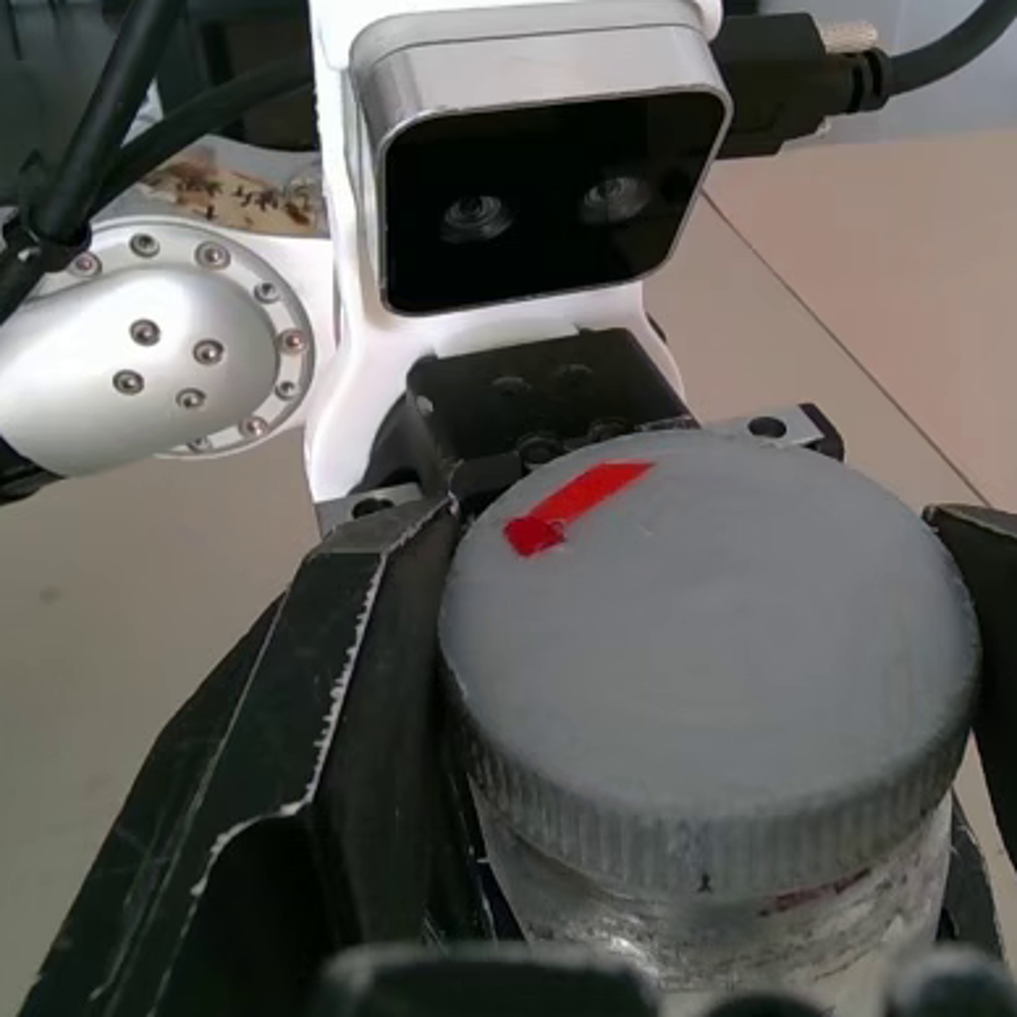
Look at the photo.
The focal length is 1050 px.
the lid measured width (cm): 4.2
